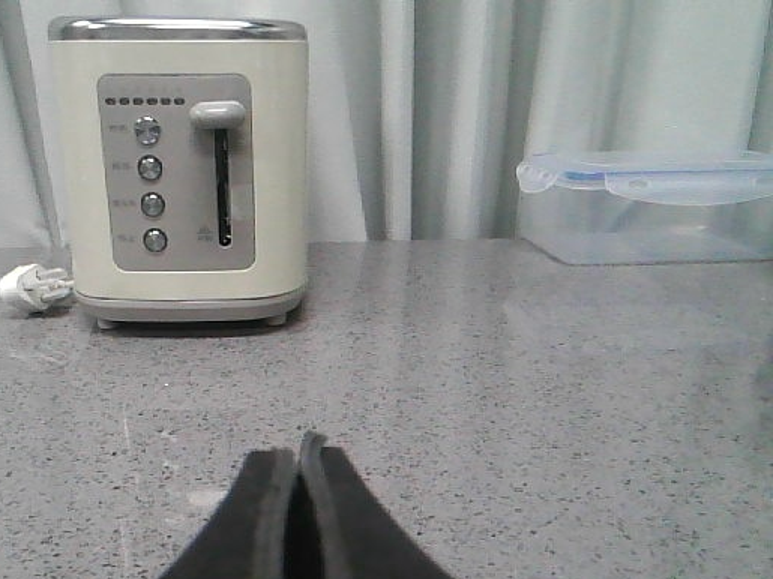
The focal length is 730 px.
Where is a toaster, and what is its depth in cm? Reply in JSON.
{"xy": [180, 165], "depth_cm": 41.2}
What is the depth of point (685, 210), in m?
0.587
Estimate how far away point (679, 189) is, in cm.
57.4
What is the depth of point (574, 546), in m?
0.259
